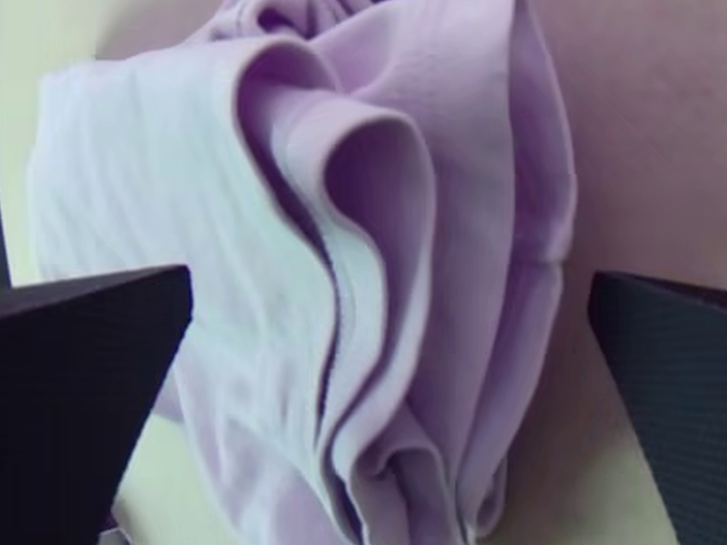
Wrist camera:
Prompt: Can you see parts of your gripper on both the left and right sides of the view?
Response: Yes, on both sides.

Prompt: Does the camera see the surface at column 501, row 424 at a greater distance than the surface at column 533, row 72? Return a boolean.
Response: True

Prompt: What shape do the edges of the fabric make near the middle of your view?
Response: They curve into rounded, looping folds.

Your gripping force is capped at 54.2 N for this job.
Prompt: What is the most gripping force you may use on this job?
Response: 54.2 N

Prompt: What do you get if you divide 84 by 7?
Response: It's 12.

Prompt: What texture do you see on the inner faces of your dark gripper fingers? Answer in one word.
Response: Ridged

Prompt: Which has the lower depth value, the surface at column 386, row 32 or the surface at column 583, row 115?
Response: surface at column 386, row 32

